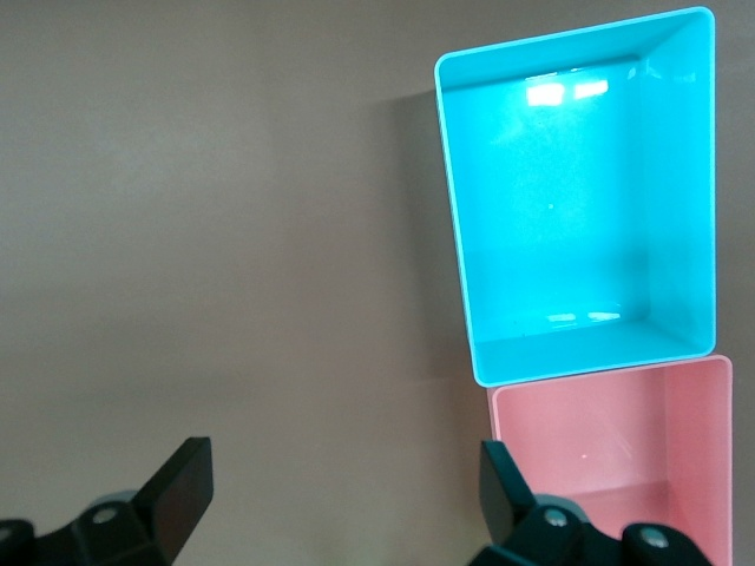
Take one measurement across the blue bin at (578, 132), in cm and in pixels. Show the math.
Real span ≈ 31.7 cm
Edge pixels: (571, 31), (616, 367)
Apparent span = √((616 − 571)² + (367 − 31)²) = 339 px
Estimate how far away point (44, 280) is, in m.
0.553
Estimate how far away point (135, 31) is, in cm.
49.1
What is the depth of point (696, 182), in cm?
43.3
